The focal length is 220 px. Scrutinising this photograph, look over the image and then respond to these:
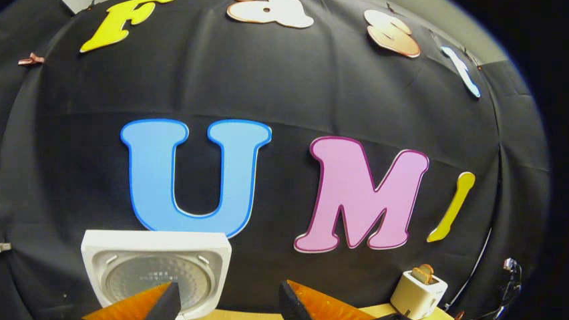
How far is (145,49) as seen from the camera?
405 mm

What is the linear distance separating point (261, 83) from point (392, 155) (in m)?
0.36

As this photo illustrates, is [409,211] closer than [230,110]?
No

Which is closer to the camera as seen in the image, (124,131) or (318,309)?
(318,309)

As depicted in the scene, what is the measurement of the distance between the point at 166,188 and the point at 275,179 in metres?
0.24

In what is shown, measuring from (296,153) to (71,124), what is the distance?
601 millimetres

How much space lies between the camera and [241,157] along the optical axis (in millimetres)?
439

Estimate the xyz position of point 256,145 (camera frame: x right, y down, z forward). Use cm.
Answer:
(-5.8, -3.4, 44.3)

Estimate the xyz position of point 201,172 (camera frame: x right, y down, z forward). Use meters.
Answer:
(-0.176, 0.027, 0.429)

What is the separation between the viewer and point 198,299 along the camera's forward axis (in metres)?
0.31

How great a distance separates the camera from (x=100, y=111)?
1.237ft

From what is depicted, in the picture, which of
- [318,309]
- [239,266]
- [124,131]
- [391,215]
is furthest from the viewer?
[391,215]

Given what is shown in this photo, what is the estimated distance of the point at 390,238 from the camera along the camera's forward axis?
0.51 meters

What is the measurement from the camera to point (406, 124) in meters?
0.50

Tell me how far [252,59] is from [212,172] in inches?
12.42

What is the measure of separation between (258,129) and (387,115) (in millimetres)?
330

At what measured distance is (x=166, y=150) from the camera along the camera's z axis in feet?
1.34

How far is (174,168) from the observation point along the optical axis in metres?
0.42

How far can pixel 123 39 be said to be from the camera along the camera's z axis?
1.284ft

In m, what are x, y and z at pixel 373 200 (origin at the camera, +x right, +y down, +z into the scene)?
(0.225, 0.103, 0.490)

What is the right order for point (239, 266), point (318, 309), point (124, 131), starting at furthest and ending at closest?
point (239, 266)
point (124, 131)
point (318, 309)

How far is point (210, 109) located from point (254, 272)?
1.512 feet

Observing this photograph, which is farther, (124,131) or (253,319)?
(253,319)
